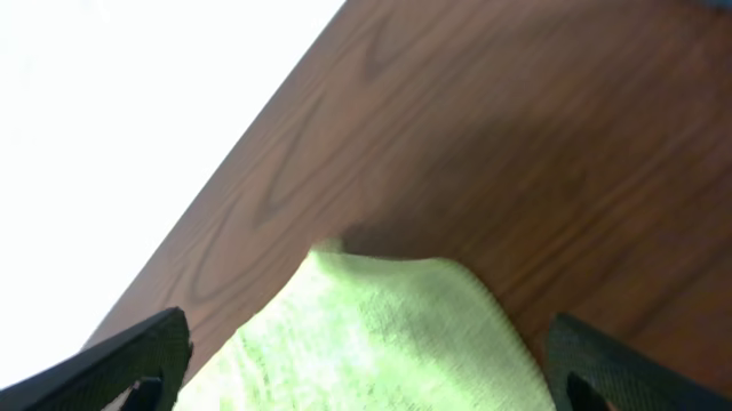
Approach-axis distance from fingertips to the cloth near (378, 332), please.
64 millimetres

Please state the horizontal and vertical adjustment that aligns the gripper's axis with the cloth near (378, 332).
right by 7 millimetres; down by 59 millimetres

